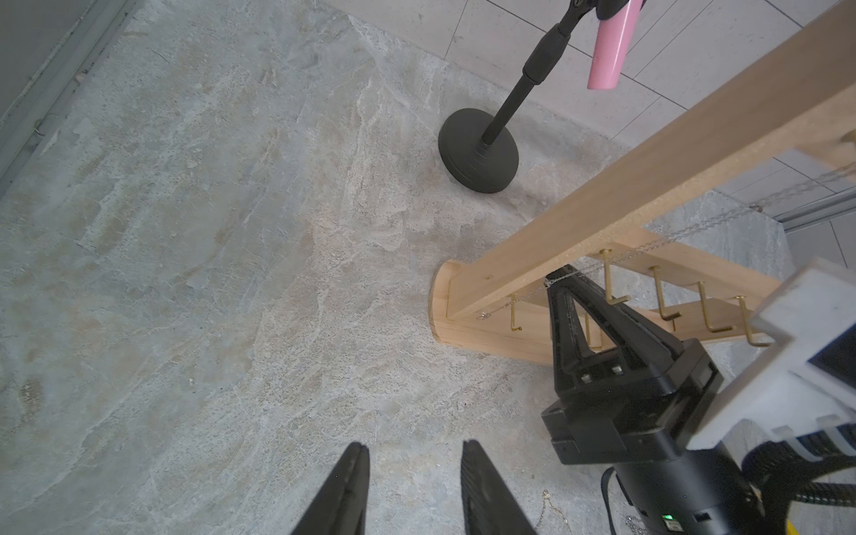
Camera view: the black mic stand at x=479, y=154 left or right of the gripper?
Right.
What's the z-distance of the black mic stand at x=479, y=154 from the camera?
Roughly 37.5 cm.
